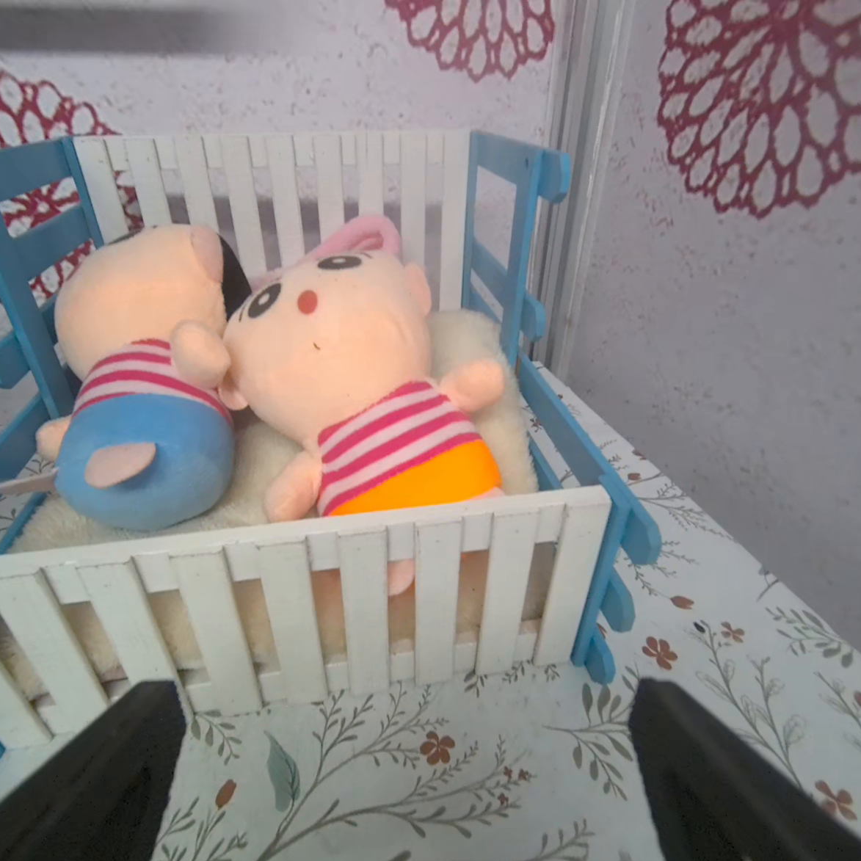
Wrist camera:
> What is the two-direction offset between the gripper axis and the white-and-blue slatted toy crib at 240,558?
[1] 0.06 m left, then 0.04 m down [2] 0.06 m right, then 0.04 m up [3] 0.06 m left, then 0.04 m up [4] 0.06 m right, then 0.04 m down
1
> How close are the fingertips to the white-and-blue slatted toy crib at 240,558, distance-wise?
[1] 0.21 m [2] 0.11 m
2
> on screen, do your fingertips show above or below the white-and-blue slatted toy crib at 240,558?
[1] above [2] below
2
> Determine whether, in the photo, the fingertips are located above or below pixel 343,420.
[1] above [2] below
2
